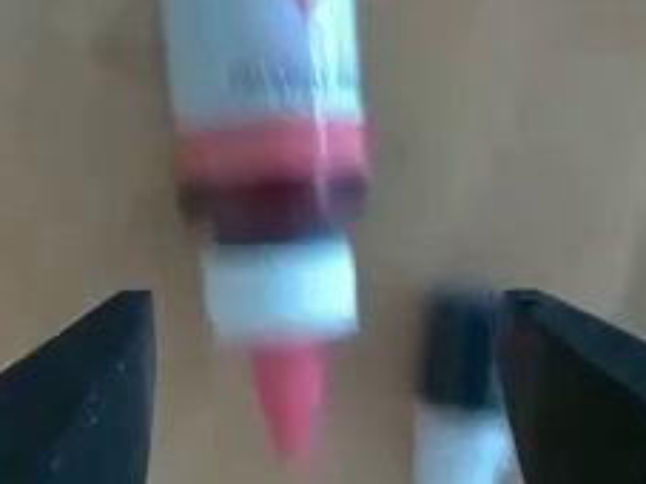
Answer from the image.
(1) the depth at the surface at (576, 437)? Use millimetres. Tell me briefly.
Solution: From the lens, the surface at (576, 437) is about 89 mm away.
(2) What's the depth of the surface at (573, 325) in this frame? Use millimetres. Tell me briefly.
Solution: Looking through the camera, the surface at (573, 325) is about 96 mm away.
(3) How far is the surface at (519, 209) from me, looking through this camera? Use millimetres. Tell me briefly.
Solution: The surface at (519, 209) sits 191 mm from the camera.
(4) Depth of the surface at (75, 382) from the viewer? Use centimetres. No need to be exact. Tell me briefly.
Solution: The estimated depth of the surface at (75, 382) from the camera is 8 cm.
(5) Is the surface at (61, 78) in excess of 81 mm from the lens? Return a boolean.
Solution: true
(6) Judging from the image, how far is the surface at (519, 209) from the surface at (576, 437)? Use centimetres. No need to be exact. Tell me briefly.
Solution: The distance separating the surface at (519, 209) and the surface at (576, 437) is roughly 11 cm.
